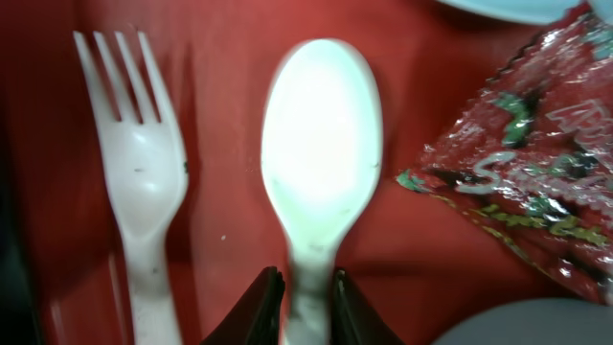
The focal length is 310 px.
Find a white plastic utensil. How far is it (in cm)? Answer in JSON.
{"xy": [141, 147], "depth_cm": 9.1}
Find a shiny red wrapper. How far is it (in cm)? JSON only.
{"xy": [515, 167], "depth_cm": 8.2}
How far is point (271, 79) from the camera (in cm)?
8.9
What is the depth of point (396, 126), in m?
0.091
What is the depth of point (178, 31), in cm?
8.6
